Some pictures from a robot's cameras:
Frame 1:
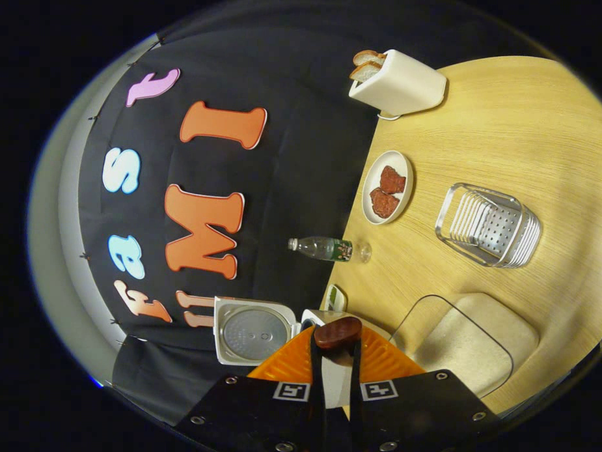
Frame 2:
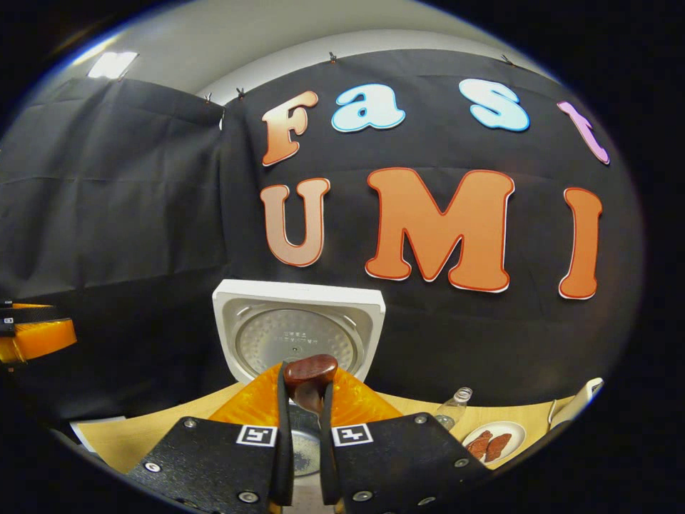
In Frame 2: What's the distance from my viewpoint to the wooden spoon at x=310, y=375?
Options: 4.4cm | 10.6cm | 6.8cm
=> 10.6cm
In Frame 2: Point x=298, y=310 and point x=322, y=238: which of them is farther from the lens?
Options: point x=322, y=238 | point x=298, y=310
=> point x=322, y=238
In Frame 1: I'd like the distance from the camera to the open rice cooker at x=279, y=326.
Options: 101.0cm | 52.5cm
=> 52.5cm
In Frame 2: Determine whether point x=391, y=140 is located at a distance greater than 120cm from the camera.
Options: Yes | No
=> No
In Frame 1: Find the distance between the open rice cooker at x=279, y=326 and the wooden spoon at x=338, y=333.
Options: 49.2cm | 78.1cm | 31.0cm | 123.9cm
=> 49.2cm
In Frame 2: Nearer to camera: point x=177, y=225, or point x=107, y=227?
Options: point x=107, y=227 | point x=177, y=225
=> point x=107, y=227
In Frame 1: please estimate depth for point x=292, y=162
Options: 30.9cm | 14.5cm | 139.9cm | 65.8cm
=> 65.8cm
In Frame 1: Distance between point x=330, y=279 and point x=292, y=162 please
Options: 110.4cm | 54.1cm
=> 54.1cm
